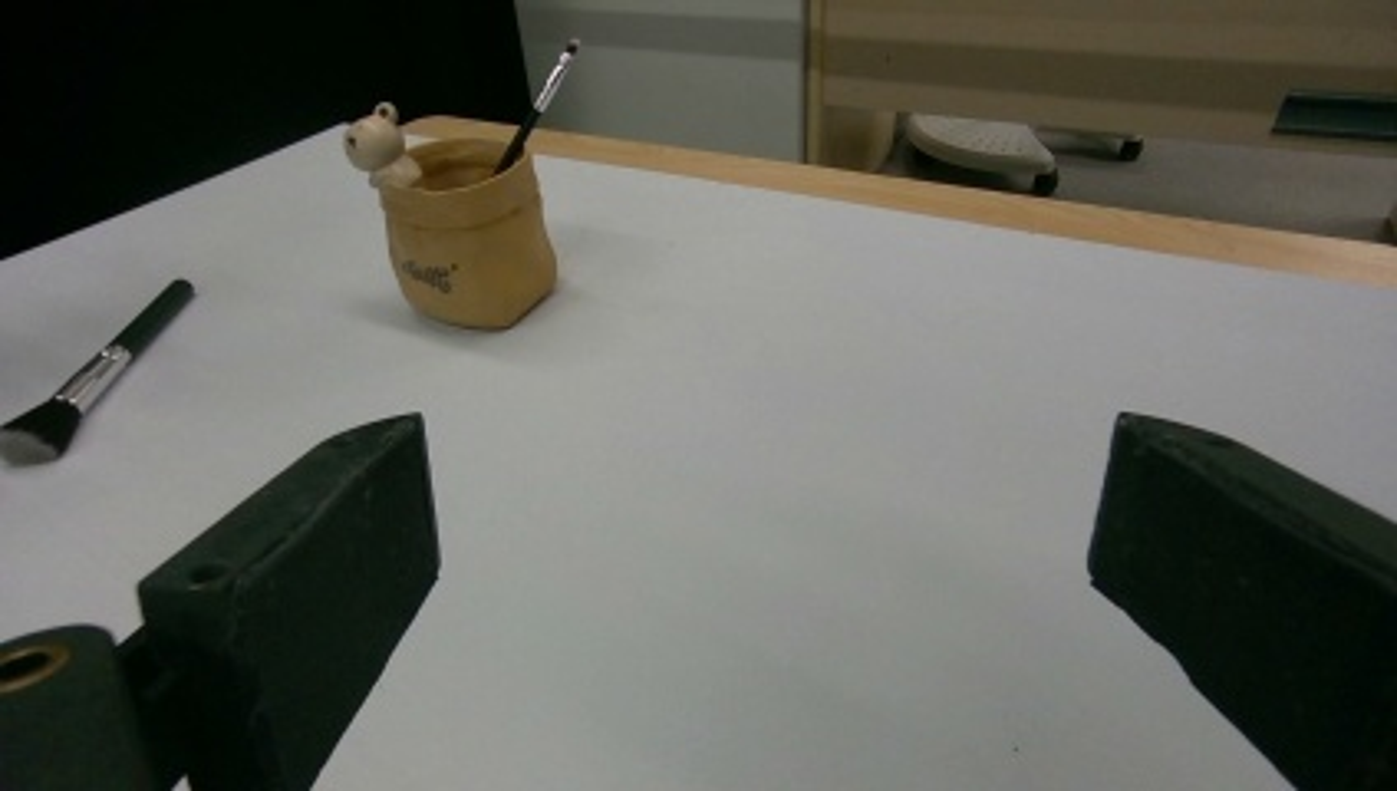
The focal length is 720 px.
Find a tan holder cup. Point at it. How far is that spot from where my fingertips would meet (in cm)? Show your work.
Where the fingertips would meet: at (753, 436), depth: about 11.2 cm
Tan holder cup: at (472, 255), depth: about 34.2 cm
Ahead = object depth - fingertip depth = 34.2 - 11.2 = 23.0 cm
Right of the fingertips: about -11.6 cm
Down from the fingertips: about -7.3 cm
Total distance = sqrt(ahead^2 + right^2 + down^2) = sqrt(23.0^2 + (-11.6)^2 + (-7.3)^2) = 26.8 cm
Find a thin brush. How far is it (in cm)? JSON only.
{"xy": [37, 436], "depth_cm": 31.1}
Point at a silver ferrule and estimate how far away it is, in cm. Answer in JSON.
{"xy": [90, 383], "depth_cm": 34.5}
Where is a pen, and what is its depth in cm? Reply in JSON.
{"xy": [545, 97], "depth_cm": 35.6}
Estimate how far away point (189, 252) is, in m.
0.474
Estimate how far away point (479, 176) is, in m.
0.376
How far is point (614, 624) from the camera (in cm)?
22.9
